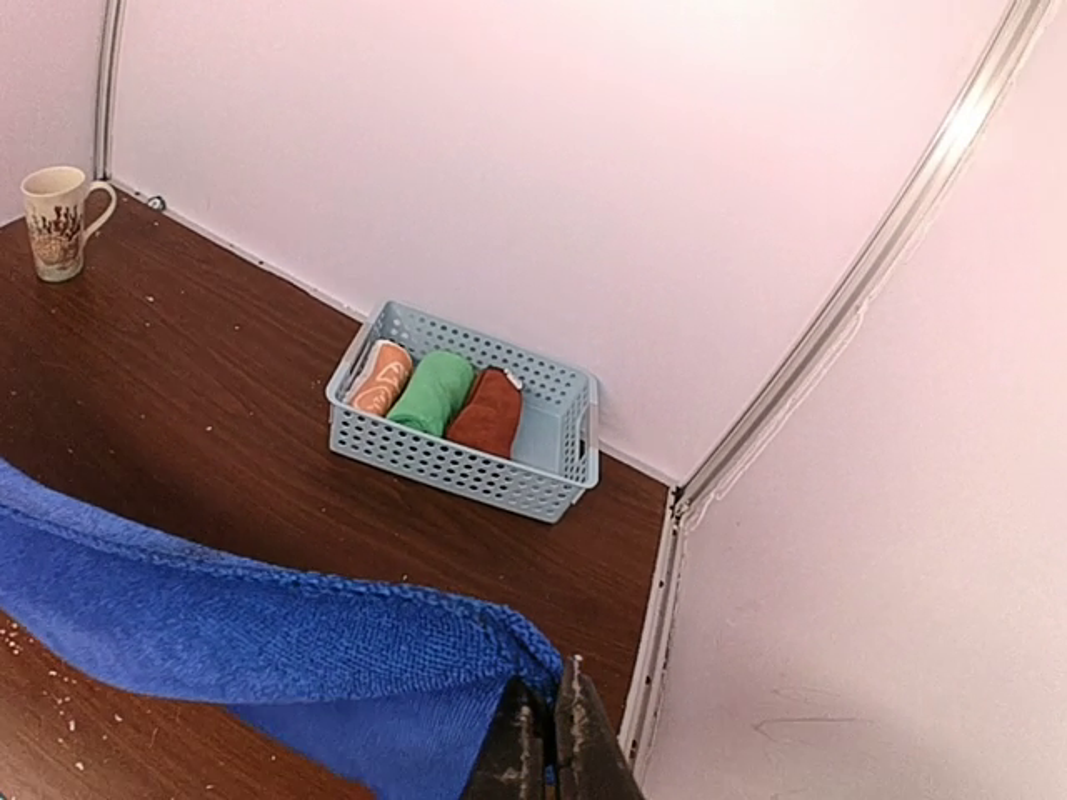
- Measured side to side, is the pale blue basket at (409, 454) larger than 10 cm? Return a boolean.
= true
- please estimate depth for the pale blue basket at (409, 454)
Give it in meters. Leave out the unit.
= 0.566
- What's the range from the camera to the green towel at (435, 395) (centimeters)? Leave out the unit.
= 60.5
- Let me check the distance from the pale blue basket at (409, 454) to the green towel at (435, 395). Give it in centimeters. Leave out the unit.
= 7.4
